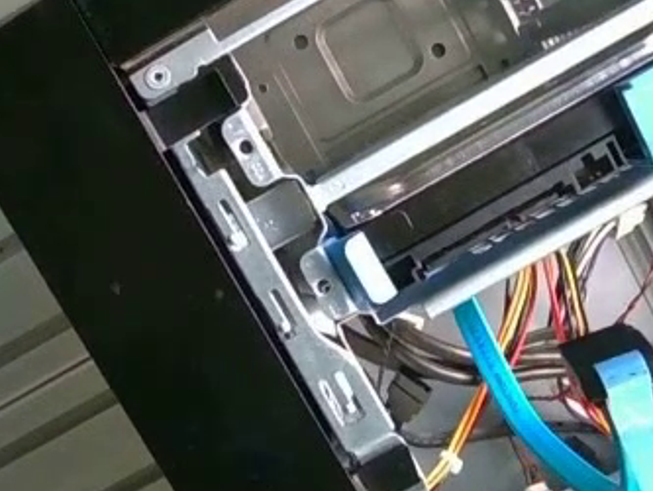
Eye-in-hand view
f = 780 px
the disk at [522, 203]/the low metal cage at [385, 55] closer to camera - the disk
pixel [506, 354]/pixel [487, 450] closer to camera - pixel [506, 354]
pixel [108, 87]/pixel [389, 158] closer to camera - pixel [108, 87]
pixel [610, 466]/pixel [214, 446] closer to camera - pixel [214, 446]
